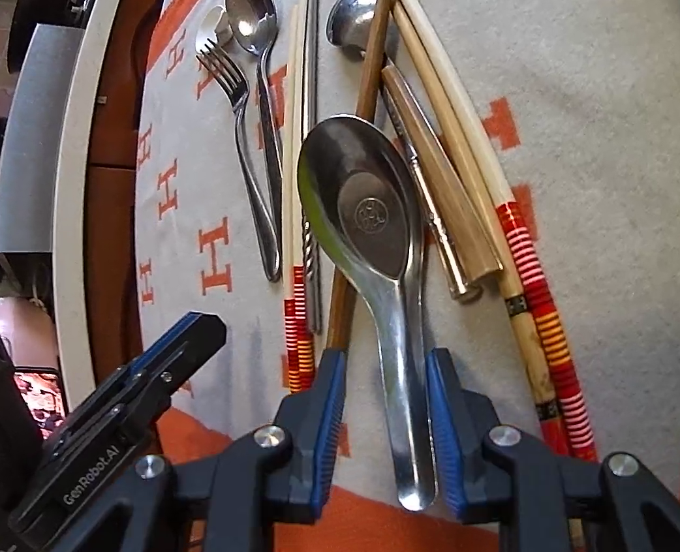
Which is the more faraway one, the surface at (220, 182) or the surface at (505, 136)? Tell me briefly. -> Looks like the surface at (220, 182).
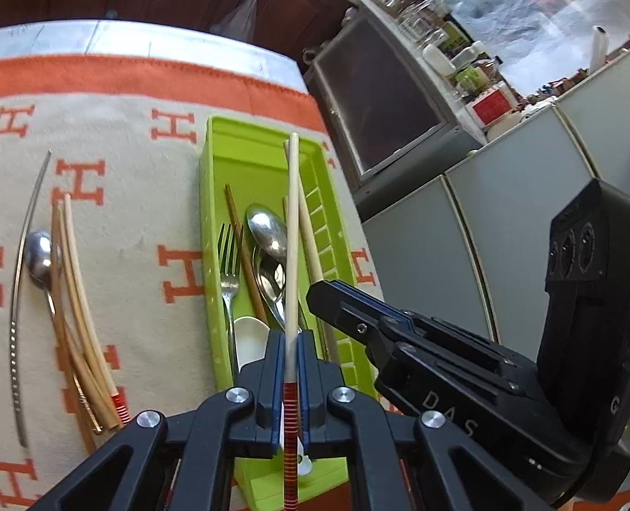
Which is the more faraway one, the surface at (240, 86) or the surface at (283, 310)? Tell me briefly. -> Looks like the surface at (240, 86).
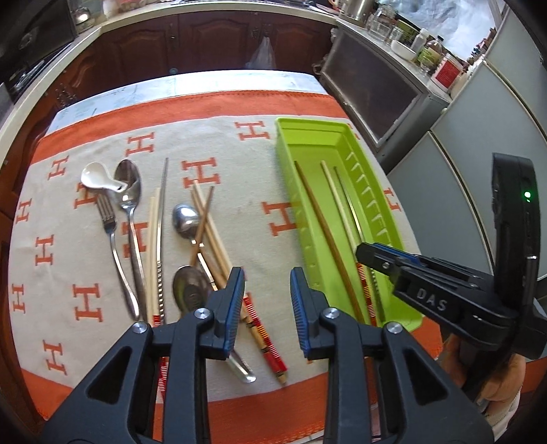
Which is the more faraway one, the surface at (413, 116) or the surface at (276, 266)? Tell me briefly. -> Looks like the surface at (413, 116).
